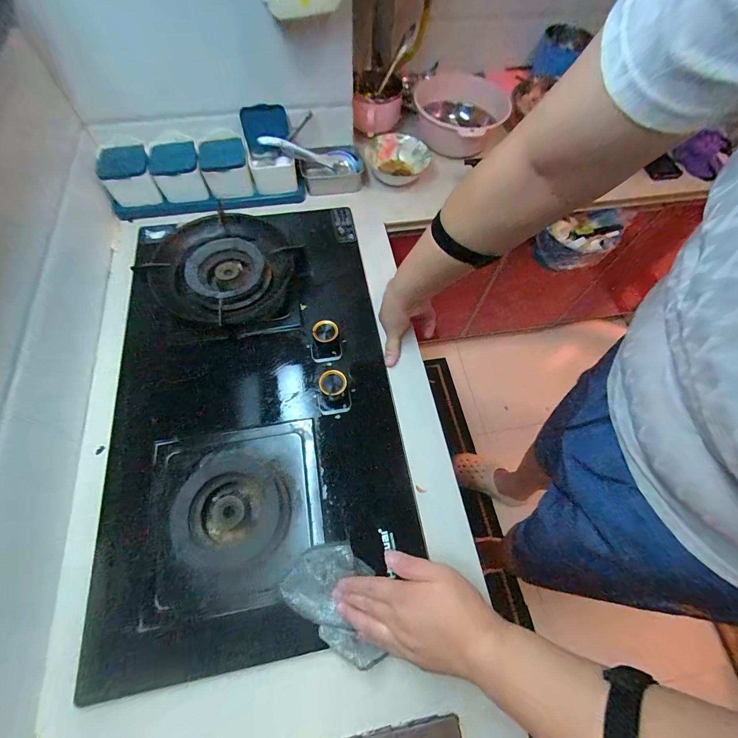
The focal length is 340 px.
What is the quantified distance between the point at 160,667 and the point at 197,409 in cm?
32.2

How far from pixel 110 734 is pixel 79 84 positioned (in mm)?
1019

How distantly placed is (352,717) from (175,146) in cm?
104.2

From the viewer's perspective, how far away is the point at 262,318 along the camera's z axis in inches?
24.12

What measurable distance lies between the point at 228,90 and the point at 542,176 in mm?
674

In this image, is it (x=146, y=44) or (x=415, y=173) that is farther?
(x=415, y=173)

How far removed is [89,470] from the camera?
524 millimetres

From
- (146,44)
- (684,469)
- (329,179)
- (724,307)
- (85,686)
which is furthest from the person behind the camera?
(329,179)

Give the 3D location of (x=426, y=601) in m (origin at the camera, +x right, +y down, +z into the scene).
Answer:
(0.061, 0.247, 0.364)

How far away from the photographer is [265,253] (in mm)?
647

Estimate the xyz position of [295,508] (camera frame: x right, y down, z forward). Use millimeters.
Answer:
(-103, 196, 480)

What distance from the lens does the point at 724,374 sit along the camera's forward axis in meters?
0.216

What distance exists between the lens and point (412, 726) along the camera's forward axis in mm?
402

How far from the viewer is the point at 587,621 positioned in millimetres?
1393

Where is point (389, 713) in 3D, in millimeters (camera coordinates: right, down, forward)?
(24, 414, 412)

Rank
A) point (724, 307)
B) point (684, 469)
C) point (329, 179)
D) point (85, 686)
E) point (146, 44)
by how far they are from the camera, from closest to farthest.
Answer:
point (724, 307) < point (684, 469) < point (85, 686) < point (146, 44) < point (329, 179)

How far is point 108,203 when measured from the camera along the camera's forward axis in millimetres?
736

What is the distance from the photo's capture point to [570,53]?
983 mm

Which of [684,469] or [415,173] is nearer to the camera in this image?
[684,469]

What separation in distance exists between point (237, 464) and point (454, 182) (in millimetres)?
839

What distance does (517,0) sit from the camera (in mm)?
933

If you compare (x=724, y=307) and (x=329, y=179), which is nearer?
(x=724, y=307)

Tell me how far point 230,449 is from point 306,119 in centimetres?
73.8
